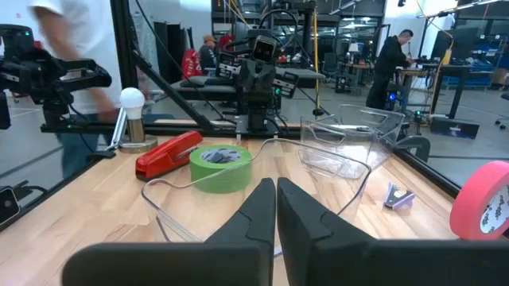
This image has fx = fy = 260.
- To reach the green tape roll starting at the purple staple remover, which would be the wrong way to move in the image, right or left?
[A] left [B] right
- B
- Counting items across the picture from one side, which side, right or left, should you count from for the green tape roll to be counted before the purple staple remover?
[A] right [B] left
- B
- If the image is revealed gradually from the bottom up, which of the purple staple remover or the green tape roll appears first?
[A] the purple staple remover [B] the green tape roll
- A
